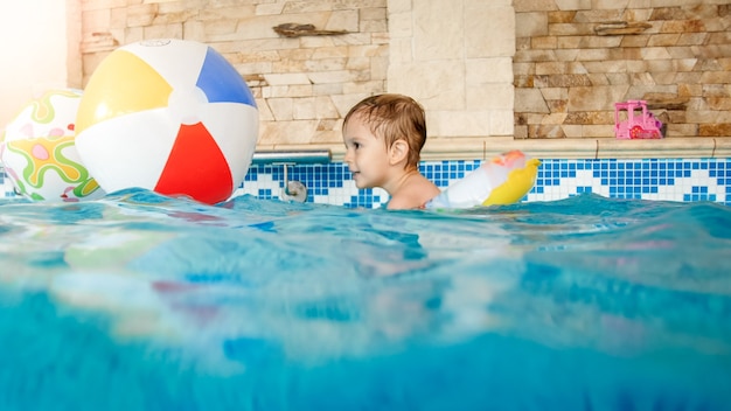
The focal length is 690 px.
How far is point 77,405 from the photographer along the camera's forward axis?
0.92m

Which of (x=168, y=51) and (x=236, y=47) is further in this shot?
(x=236, y=47)

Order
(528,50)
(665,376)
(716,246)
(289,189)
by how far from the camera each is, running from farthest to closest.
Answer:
(528,50) → (289,189) → (716,246) → (665,376)

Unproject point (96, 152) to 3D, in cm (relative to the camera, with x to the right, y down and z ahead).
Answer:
(-108, -21, 276)

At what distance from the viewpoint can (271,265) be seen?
1212 millimetres

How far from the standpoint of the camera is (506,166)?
2533 mm

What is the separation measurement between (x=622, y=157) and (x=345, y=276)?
368cm

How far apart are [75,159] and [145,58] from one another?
94cm

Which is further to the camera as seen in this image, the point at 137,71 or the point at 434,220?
the point at 137,71

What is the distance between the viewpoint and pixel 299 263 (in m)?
1.23

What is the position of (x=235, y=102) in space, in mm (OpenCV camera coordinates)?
(-546, -434, 2885)

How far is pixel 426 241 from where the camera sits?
1509 mm

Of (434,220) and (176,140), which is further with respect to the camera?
(176,140)

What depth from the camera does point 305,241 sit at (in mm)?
1470

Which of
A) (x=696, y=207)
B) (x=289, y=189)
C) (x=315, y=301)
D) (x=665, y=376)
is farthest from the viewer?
(x=289, y=189)

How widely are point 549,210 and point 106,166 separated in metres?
1.74

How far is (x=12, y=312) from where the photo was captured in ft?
3.46

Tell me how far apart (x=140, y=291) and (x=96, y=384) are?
0.18 m

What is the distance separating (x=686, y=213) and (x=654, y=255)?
2.04ft

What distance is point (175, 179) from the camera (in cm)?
271

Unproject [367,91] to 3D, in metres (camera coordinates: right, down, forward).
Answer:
(0.02, -1.00, 6.02)

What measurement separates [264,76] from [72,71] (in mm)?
1902

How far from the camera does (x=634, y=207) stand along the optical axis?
8.38 feet
